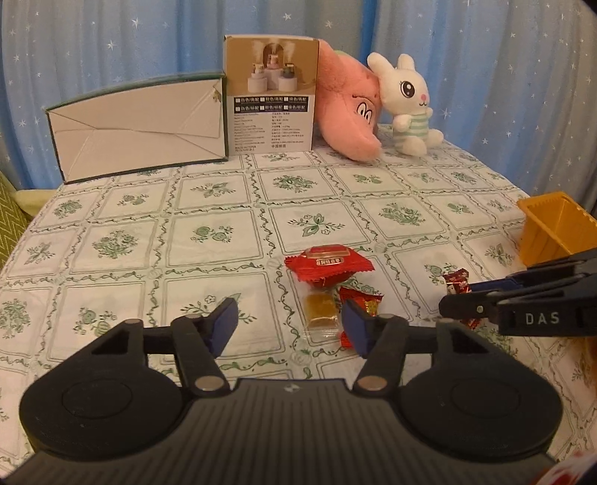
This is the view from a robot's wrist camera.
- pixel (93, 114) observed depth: 28.8 cm
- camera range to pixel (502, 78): 55.9 cm
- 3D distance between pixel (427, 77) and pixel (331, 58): 42.3 cm
